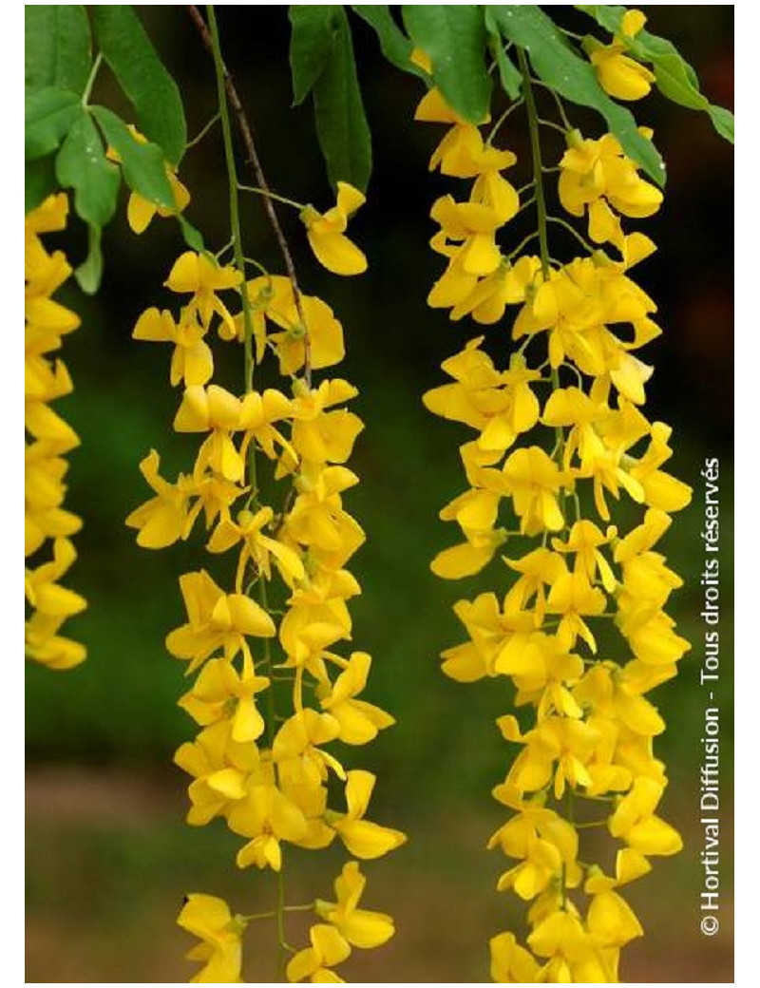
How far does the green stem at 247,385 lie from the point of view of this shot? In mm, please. 677
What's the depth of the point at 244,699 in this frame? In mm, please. 685
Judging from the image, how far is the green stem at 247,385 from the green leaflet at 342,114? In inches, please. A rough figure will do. 4
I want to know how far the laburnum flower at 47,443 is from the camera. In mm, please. 731
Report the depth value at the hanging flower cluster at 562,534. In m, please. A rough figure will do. 0.72
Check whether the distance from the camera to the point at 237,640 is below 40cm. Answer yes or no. No
